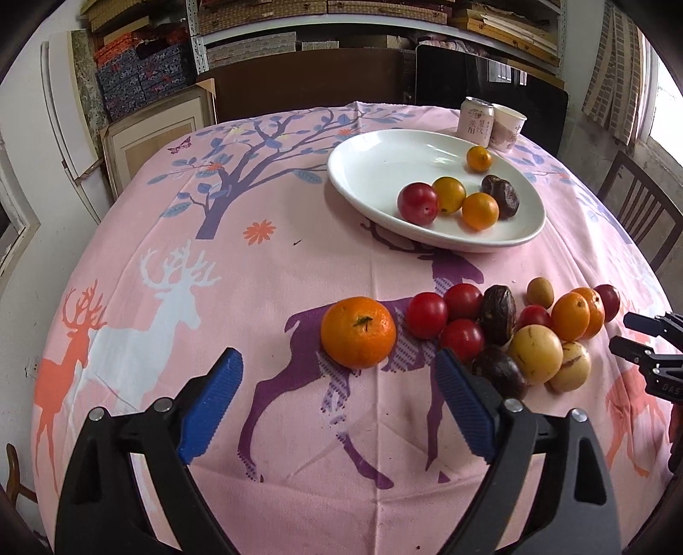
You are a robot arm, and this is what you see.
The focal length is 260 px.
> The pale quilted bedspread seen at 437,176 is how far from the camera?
no pale quilted bedspread in view
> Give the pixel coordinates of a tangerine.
357,332
